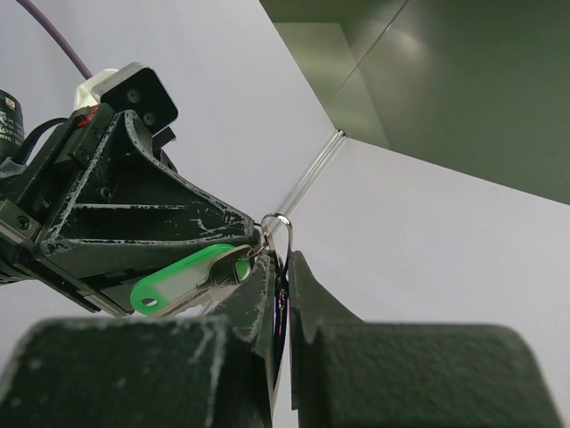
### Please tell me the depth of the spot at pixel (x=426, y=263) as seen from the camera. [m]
0.754 m

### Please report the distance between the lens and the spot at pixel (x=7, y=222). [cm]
13.3 cm

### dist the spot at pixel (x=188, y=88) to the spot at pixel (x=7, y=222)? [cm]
64.2 cm

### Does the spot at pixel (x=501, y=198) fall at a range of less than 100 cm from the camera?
Yes

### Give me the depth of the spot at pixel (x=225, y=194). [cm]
86.7 cm

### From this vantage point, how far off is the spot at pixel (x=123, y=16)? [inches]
23.3 in

